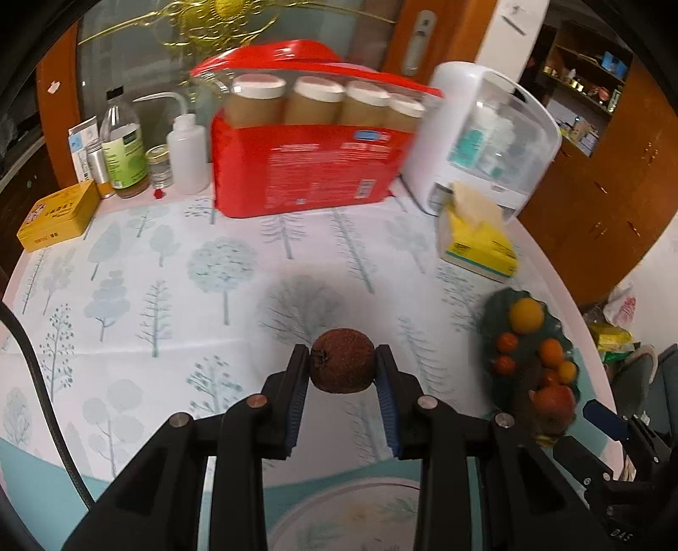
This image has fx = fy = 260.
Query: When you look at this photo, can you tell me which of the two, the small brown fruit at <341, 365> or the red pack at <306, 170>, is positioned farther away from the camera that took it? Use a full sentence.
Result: Of the small brown fruit at <341, 365> and the red pack at <306, 170>, the more distant from the viewpoint is the red pack.
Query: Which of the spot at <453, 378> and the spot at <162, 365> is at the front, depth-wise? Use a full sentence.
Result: Checking the spot at <453, 378> against the spot at <162, 365>, the one with less depth is the spot at <162, 365>.
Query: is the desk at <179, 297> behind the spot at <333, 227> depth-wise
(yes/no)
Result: no
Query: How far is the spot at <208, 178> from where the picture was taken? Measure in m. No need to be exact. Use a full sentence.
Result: The spot at <208, 178> lies at roughly 0.37 m from the camera.
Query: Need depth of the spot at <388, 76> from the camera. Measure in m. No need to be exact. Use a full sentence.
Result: The image puts the spot at <388, 76> at a depth of 0.25 m.
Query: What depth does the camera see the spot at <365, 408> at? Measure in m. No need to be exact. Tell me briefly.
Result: The depth of the spot at <365, 408> is 0.23 m.
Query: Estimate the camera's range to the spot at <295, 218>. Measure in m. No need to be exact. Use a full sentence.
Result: Measured from the camera, the spot at <295, 218> is 0.36 m away.
